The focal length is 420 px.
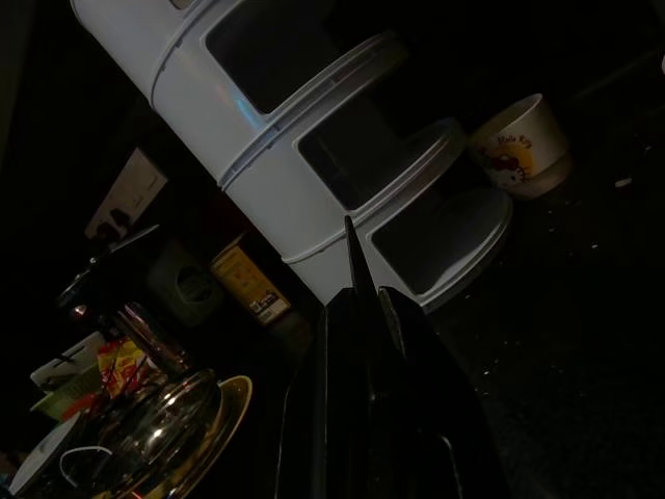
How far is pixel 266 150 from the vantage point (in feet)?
1.221

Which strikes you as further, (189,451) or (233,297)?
(233,297)

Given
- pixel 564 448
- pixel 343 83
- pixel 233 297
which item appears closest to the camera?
pixel 564 448

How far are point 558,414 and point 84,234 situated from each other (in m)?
1.086

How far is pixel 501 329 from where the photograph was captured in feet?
1.040

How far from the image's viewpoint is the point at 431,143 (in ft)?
1.326

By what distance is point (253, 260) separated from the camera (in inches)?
28.13

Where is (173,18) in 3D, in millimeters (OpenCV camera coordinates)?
(-128, -180, 341)

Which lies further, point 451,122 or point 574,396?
point 451,122

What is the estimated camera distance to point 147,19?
0.350 m

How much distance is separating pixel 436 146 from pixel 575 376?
235 millimetres

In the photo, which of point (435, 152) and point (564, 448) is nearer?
point (564, 448)

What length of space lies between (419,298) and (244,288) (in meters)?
0.399

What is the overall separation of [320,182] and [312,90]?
76 millimetres

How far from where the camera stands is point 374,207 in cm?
37.5

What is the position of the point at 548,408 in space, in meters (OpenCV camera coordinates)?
(0.117, 0.090, 0.228)

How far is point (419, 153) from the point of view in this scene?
0.405 metres

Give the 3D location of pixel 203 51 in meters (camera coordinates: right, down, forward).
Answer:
(-0.105, -0.156, 0.347)

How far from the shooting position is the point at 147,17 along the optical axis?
0.349 metres

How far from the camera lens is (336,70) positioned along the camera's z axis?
0.357 m

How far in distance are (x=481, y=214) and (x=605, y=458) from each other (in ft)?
0.983

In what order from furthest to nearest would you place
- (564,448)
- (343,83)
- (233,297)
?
(233,297) > (343,83) > (564,448)

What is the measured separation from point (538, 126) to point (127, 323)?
23.46 inches
